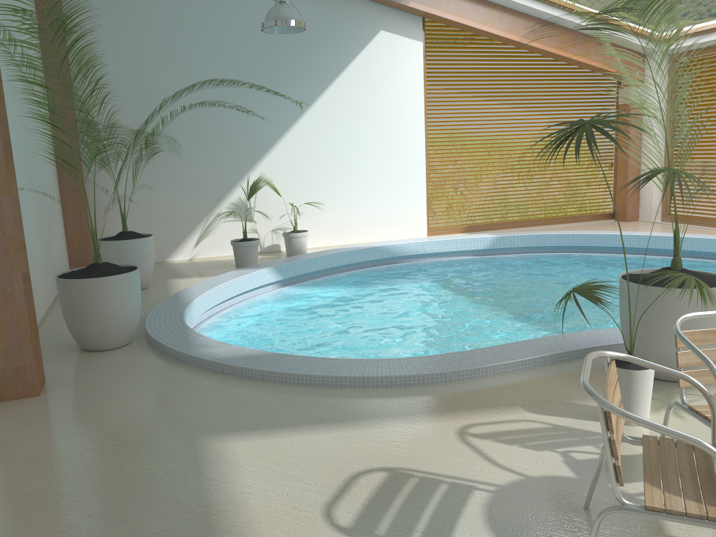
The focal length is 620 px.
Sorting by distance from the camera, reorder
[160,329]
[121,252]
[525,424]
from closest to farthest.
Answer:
[525,424] → [160,329] → [121,252]

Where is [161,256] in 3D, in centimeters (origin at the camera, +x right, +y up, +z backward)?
(-299, 18, -945)

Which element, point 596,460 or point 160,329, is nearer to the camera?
point 596,460

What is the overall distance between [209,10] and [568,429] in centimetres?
810

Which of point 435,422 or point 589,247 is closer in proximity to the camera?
point 435,422

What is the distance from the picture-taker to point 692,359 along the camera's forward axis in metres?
2.84

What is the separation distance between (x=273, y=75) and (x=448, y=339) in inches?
220

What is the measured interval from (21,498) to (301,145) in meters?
7.60

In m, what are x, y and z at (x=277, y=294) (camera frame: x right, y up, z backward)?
(-1.05, -0.34, -8.14)

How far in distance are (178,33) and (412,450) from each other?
781 centimetres

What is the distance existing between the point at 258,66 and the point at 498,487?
8.06m

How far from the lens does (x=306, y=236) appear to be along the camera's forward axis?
376 inches

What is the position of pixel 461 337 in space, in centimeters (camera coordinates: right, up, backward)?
(100, -66, -597)

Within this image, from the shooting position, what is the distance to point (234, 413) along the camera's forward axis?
380 centimetres

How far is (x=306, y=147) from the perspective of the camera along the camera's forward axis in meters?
9.90

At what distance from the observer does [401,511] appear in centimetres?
270

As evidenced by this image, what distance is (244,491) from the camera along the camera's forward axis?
9.55 ft

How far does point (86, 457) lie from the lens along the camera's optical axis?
10.9 ft

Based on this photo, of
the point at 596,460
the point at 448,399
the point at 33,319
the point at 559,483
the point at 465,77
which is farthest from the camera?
the point at 465,77

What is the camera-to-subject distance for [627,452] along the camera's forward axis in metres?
3.12

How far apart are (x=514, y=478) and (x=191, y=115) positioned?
7.83 meters

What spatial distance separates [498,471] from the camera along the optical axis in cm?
299

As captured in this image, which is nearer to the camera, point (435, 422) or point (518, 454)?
point (518, 454)
